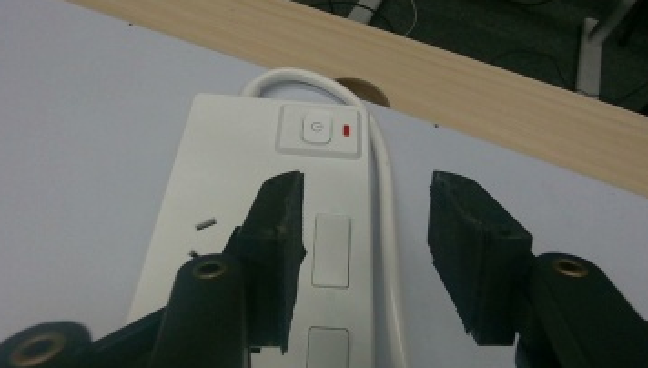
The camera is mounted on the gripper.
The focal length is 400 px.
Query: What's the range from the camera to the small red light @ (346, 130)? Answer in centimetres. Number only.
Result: 18.2
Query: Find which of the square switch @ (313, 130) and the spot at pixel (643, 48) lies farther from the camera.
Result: spot at pixel (643, 48)
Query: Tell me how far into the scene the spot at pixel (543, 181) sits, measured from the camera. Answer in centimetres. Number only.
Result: 20.8
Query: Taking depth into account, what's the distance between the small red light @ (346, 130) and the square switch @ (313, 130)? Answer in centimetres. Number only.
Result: 1.5
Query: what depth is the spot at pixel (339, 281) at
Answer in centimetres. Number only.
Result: 14.7
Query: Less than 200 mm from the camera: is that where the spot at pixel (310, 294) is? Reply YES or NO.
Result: YES
